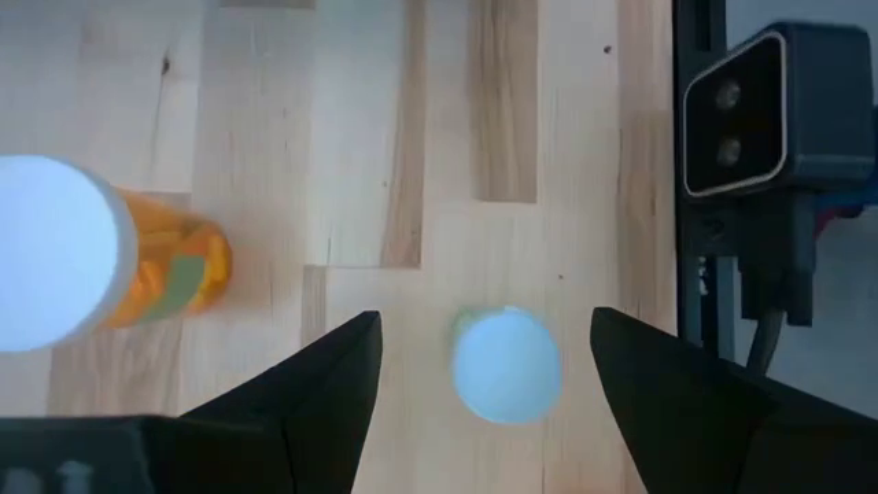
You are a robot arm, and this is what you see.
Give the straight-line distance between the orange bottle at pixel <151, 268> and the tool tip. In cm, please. 8.7 centimetres in a straight line.
